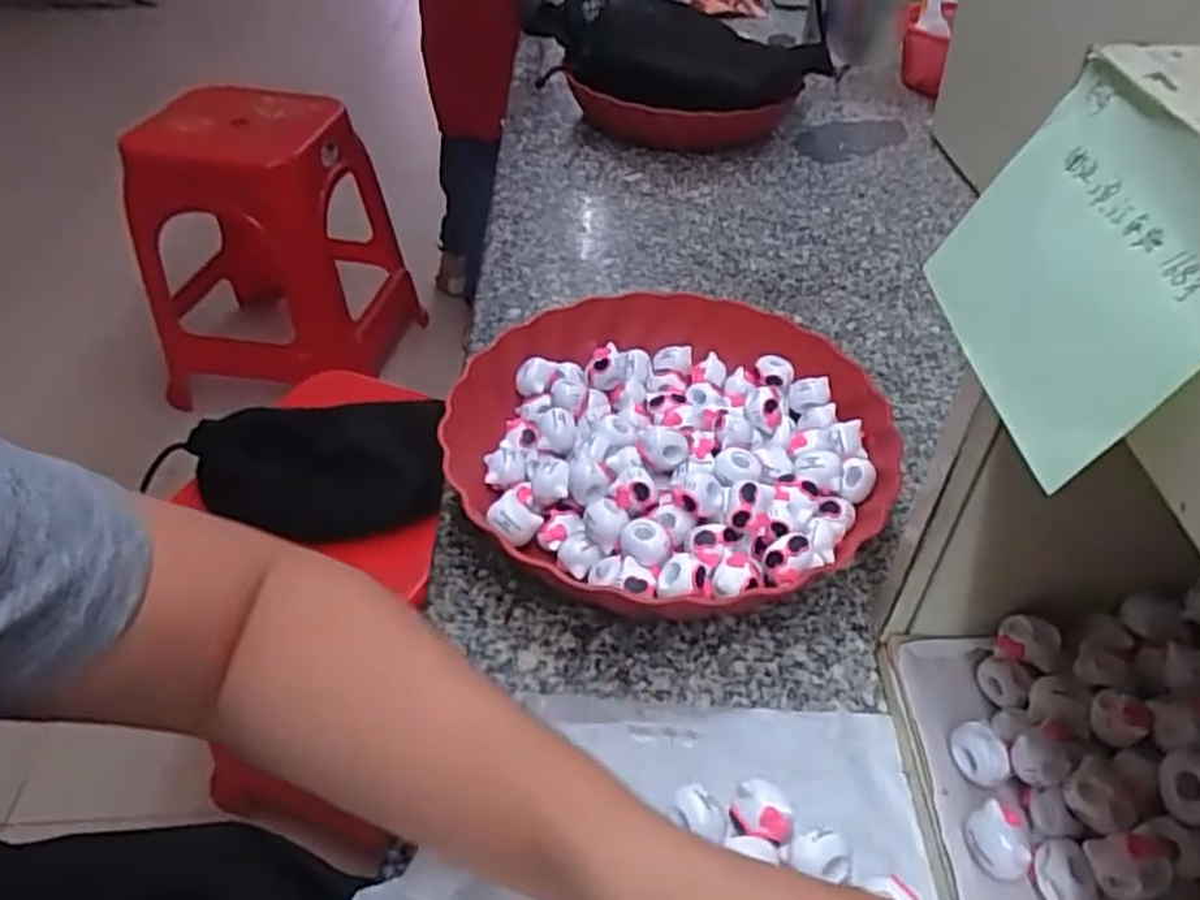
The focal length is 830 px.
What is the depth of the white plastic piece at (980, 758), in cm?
34.6
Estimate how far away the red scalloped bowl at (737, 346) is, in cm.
47.3
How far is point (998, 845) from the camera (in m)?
0.311
